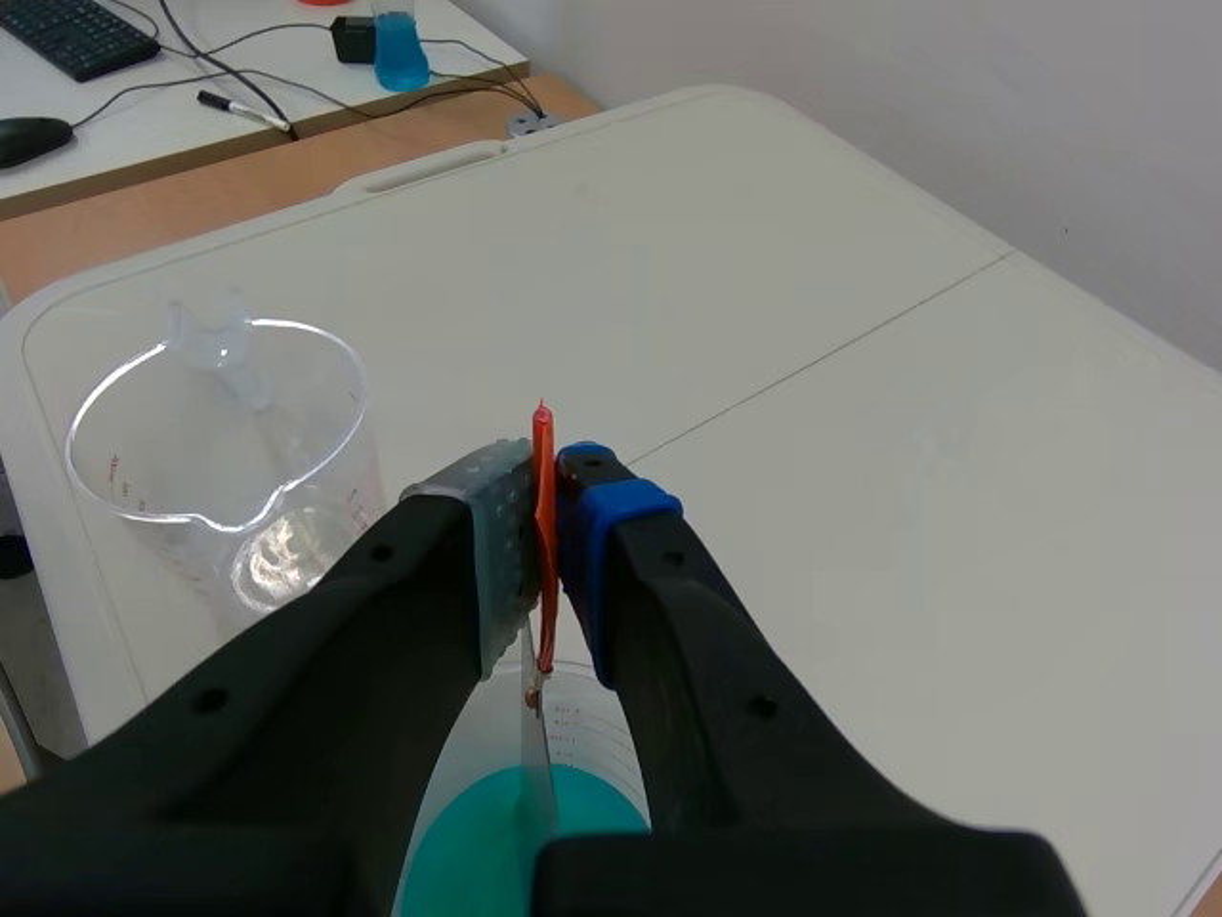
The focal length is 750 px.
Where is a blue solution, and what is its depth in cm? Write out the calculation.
Pixel: (401, 65)
Opposite edges: (375, 52), (422, 52)
Span in the image = 422 - 375 = 47 px
True span ≈ 5.9 cm
Depth = focal length · true span / span in the image = 750 · 5.9 / 47 = 94.1 cm
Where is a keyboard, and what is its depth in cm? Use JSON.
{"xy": [79, 37], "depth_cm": 94.6}
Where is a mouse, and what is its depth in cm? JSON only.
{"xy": [35, 144], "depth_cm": 80.4}
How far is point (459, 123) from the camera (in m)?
0.927
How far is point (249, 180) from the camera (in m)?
0.826
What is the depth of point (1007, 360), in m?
0.419
